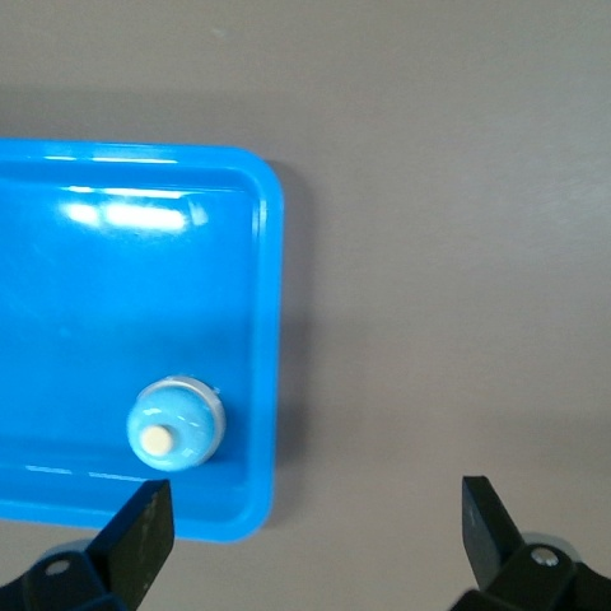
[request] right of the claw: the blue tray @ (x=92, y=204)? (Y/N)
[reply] N
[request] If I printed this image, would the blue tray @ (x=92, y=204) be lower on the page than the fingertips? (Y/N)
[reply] N.
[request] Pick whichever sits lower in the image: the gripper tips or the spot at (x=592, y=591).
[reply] The spot at (x=592, y=591) is lower in the image.
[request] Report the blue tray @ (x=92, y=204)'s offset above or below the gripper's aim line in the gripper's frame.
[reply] You need 4.4 in up.
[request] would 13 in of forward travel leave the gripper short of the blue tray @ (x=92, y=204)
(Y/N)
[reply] N
